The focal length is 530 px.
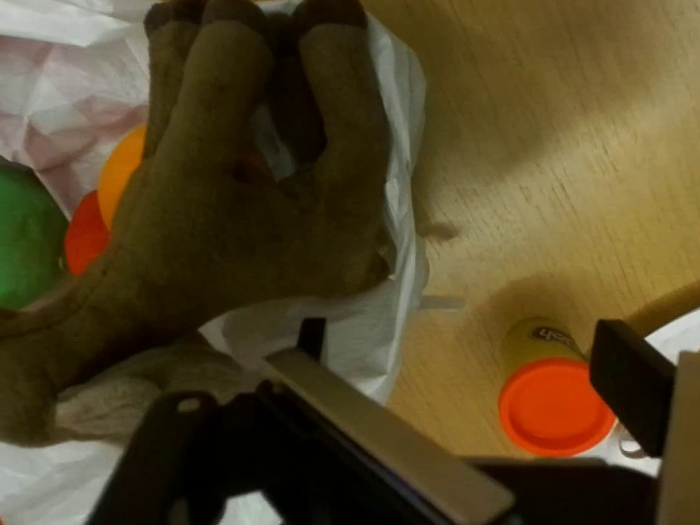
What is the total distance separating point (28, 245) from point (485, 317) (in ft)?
0.755

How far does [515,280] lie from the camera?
0.276 metres

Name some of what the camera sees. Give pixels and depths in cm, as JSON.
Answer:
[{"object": "tub", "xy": [557, 409], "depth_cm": 24.5}]

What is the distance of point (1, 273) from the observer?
24.8 centimetres

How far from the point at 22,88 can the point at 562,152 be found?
0.255m

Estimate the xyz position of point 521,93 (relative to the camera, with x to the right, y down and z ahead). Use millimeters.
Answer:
(77, -76, 239)

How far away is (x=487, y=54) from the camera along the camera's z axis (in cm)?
23.5

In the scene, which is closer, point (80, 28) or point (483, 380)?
point (80, 28)

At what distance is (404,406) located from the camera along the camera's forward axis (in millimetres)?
320

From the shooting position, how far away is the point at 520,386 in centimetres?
24.3

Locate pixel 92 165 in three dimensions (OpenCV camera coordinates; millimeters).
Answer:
(-129, -48, 271)

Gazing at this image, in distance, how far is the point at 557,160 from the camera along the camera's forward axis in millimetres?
248

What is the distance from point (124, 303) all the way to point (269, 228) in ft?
0.163

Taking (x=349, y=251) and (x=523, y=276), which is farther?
(x=523, y=276)

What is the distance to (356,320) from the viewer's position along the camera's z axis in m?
0.203

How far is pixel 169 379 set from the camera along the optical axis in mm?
161

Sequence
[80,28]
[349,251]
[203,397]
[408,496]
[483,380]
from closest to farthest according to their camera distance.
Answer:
[408,496], [203,397], [349,251], [80,28], [483,380]
